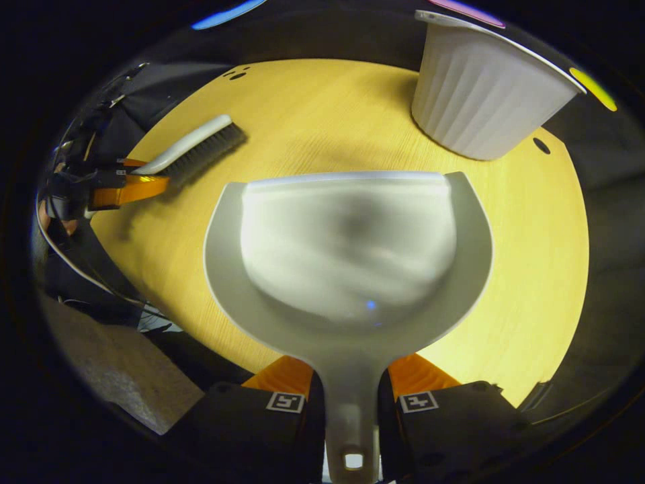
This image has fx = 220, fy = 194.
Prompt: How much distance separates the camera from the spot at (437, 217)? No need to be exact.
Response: 6 in from the camera.

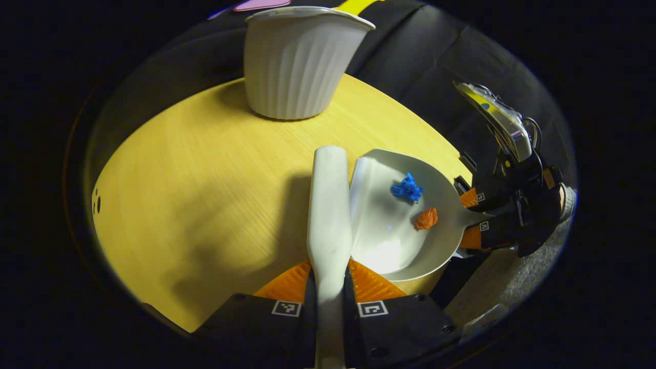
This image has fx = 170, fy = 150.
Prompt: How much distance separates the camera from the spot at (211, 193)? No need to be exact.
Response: 7 in from the camera.

